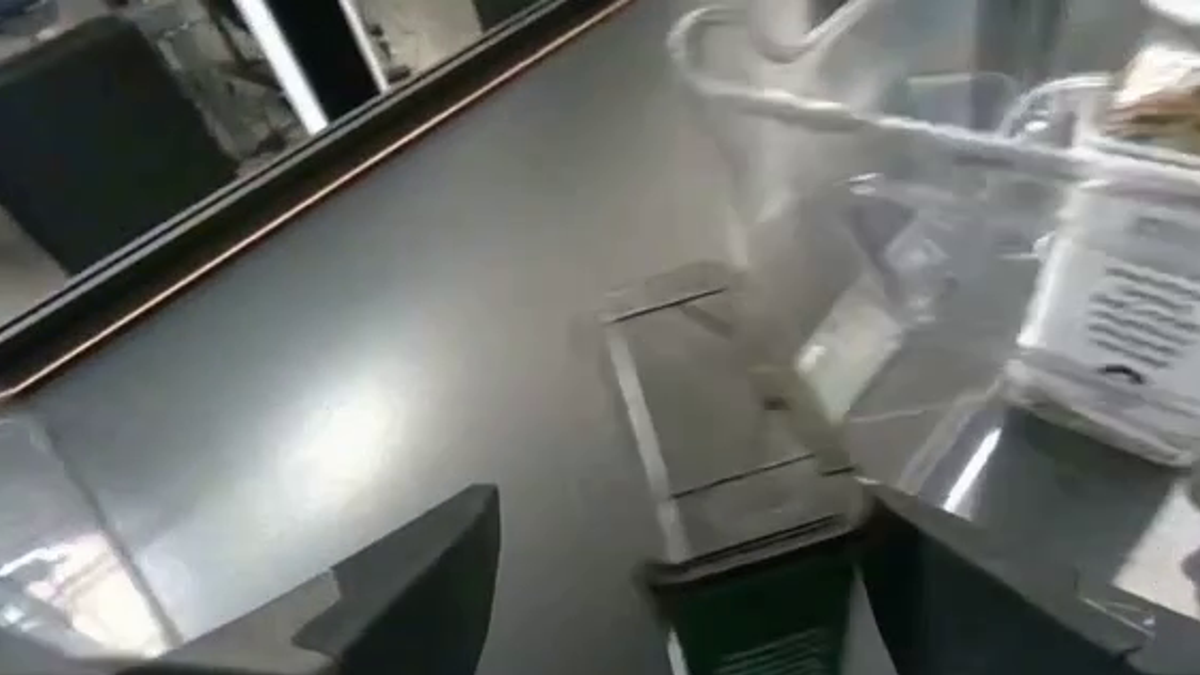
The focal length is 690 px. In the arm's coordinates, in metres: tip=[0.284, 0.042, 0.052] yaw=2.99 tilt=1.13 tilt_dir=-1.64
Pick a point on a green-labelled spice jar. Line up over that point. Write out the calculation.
Green-labelled spice jar: pixel (759, 633)
Going straight down, the gripper lands at: (681, 511)
Offset right in the picture ≈ 0.009 m
Offset up in the picture ≈ -0.019 m
Picture right, in the arm's axes = (cos(yaw), sin(yaw)) = (cos(2.99), sin(2.99)) = (-0.989, 0.151)
Picture up, in the arm's axes = (-sin(yaw), cos(yaw)) = (-0.151, -0.989)
Move = offset right × picture right + offset up × picture up = 0.009 × (-0.989, 0.151) + (-0.019) × (-0.151, -0.989) = (-0.006, 0.020) m
Target = tip + move = (0.284, 0.042) + (-0.006, 0.020) = (0.278, 0.062) m
Distance to move = √((-0.006)² + 0.020²) = 0.021 m
Already lined up (within 0.02 m)? 0.021 ≥ 0.02, so no
